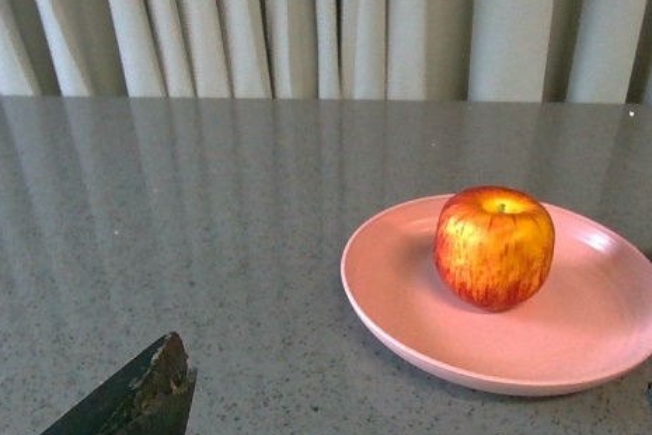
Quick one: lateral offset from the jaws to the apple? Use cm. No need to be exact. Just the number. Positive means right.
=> 7
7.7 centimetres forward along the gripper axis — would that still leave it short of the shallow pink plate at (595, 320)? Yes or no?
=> Yes.
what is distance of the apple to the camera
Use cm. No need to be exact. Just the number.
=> 31
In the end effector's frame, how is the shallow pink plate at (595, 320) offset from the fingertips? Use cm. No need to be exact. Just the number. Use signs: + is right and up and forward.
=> (13, -15, 18)
